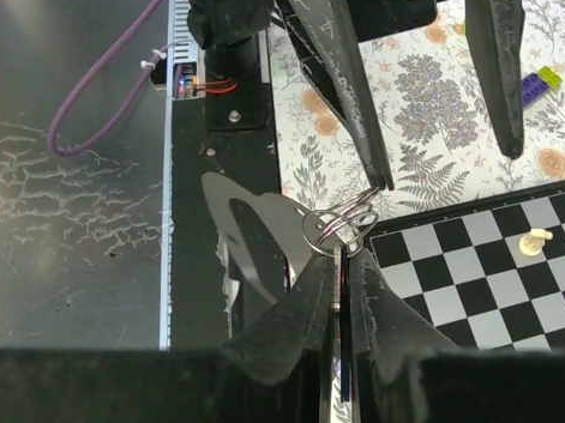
Question: Which one is more distant from the lens: the surface at <17, 64> or the surface at <190, 279>?
Answer: The surface at <17, 64>

Question: I want to know how far the surface at <272, 86> is from the camera. Give it in centimeters.
Answer: 66.0cm

Question: Not the pixel distance, the real one: how far is the surface at <272, 86> from the surface at <190, 279>? Give it in centimeters.
Answer: 26.6cm

Question: Does the surface at <137, 192> fall at a range of less than 25cm from the camera?
Answer: No

Question: Quick one: depth of the surface at <562, 59>? Give it in centimeters.
Answer: 66.8cm

